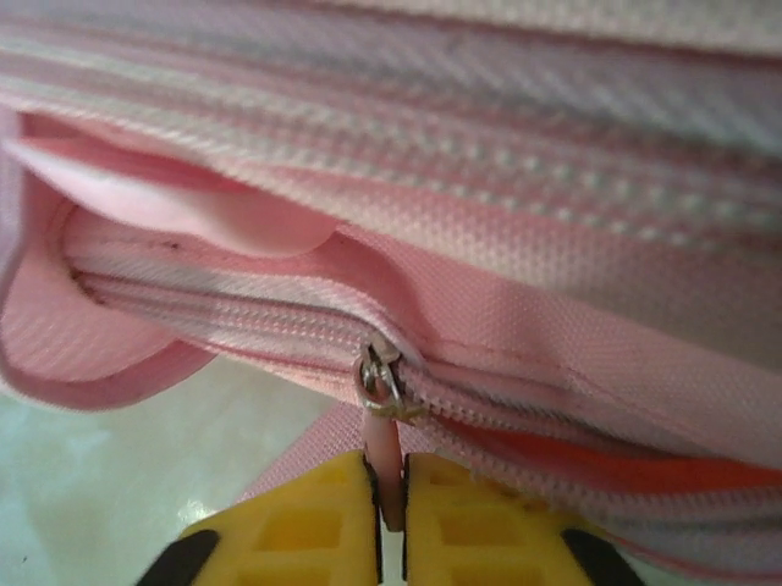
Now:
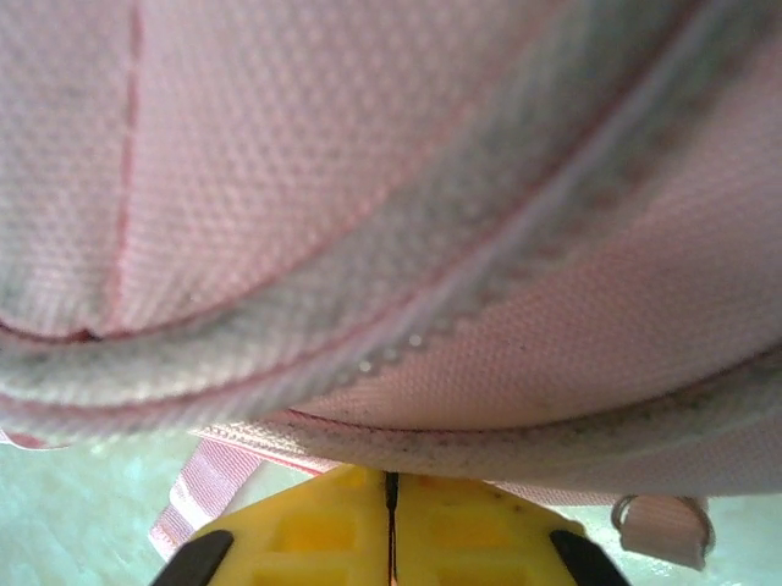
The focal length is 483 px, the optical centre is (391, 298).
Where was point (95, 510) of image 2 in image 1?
out of view
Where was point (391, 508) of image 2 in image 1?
on the gripper
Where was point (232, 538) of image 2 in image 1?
on the gripper
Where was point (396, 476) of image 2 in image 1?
on the gripper
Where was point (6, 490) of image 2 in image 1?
out of view
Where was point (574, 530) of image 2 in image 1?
on the gripper
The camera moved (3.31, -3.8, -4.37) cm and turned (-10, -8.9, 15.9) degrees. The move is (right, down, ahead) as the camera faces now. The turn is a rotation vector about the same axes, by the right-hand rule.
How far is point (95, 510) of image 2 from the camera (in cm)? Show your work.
In image 1: out of view, so can't triangulate
Depth by eye ≈ 22.6 cm
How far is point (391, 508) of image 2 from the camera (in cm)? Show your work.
In image 1: it moves with the camera, so can't triangulate
Depth by eye ≈ 7.1 cm
